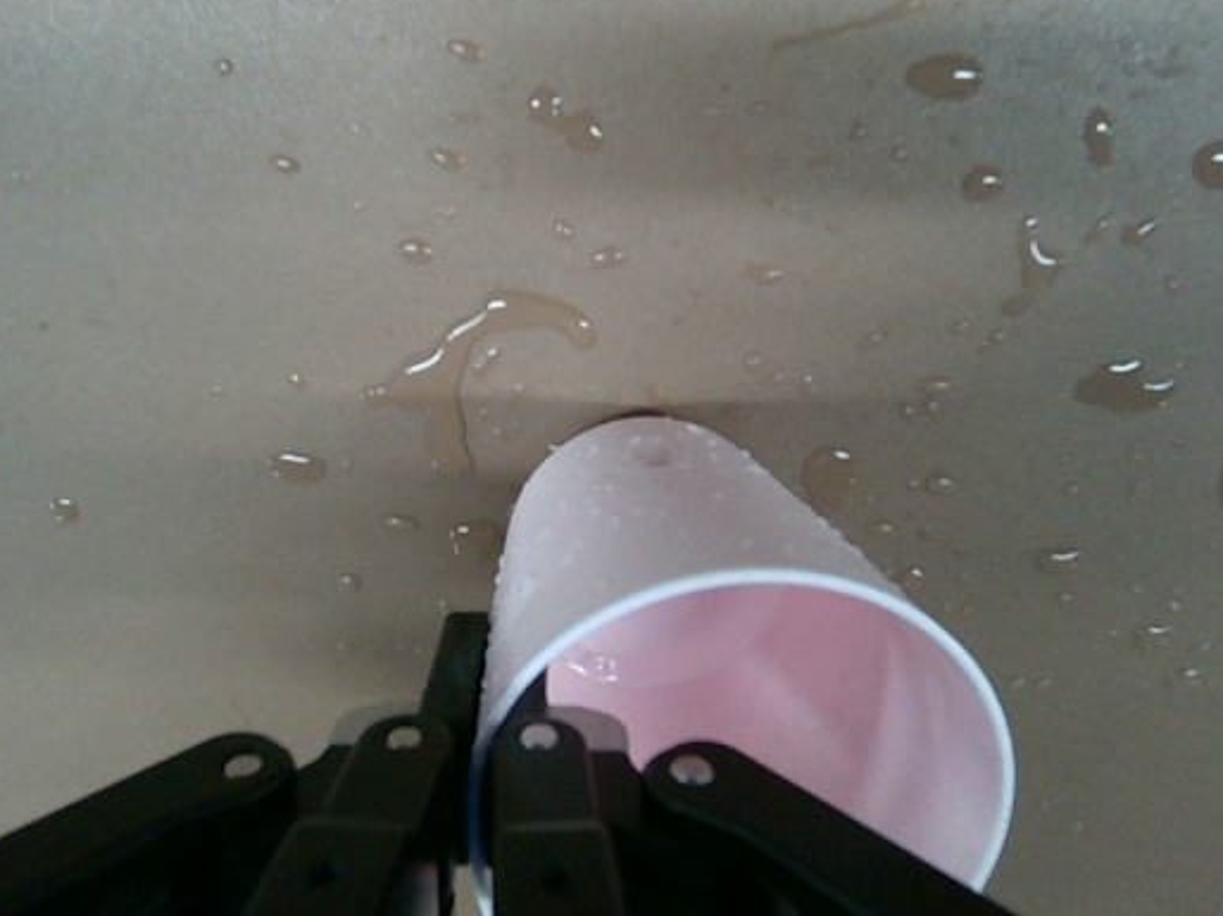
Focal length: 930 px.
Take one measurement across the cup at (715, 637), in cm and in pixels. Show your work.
Actual size ≈ 7.3 cm
Endpoints: (493, 606), (983, 676)
Size in pixels = sqrt((983 - 493)^2 + (676 - 606)^2) = 495 px
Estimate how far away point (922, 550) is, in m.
0.206
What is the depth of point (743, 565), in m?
0.120
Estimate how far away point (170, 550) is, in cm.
21.6
